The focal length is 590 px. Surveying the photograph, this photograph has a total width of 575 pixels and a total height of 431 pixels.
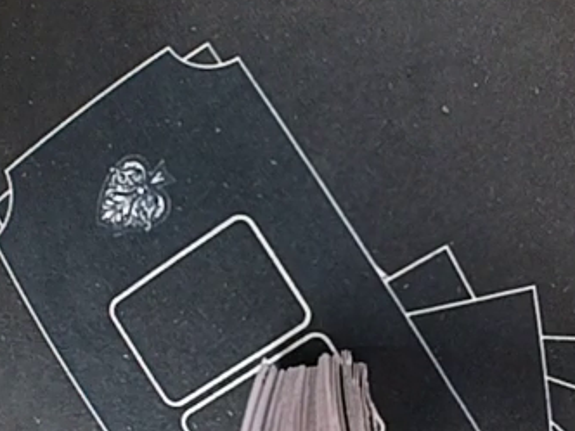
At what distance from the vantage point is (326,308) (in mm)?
146

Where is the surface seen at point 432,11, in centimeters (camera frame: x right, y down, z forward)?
(3.8, -5.5, 14.8)

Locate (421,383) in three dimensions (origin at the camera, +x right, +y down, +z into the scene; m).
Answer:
(0.034, 0.042, 0.143)

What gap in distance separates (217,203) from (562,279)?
9.2 centimetres

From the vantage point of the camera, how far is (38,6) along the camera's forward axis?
16.0cm

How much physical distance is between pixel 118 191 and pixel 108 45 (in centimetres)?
4.2

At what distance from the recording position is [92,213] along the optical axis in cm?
15.4

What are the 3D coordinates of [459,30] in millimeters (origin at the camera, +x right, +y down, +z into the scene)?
(45, -50, 147)

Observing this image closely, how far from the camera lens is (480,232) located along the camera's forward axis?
14.4 centimetres

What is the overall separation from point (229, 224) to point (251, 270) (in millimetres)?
13

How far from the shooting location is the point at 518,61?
0.14 metres

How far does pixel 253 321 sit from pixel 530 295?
7.2 cm

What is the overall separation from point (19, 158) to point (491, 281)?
0.13 metres

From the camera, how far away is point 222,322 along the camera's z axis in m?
0.15

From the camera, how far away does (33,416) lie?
0.499 feet

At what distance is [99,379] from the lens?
15.1 centimetres

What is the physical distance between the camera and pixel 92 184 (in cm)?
15.4

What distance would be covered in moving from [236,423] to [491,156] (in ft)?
0.31
